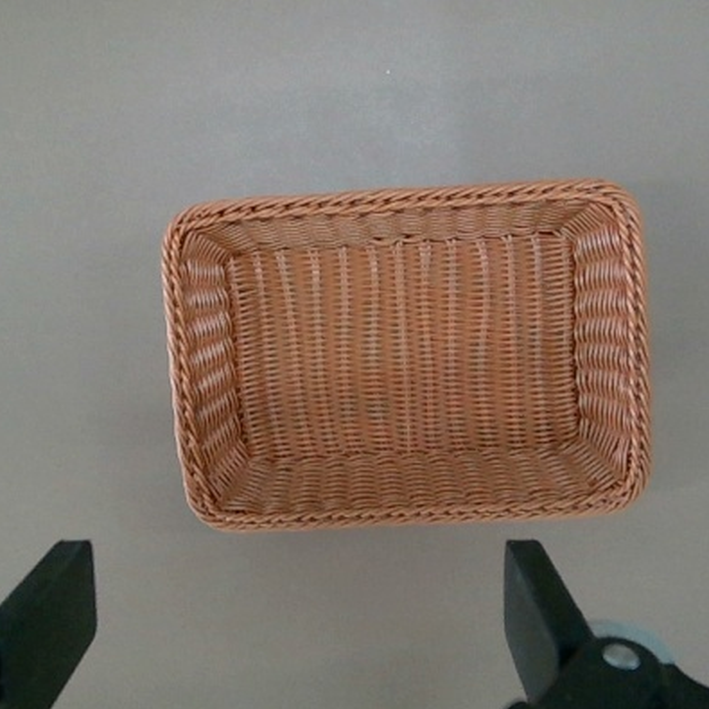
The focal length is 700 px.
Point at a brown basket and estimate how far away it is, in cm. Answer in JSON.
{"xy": [397, 356], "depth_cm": 55.6}
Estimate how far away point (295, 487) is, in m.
0.533
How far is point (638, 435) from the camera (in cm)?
49.0
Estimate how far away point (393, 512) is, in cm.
50.1
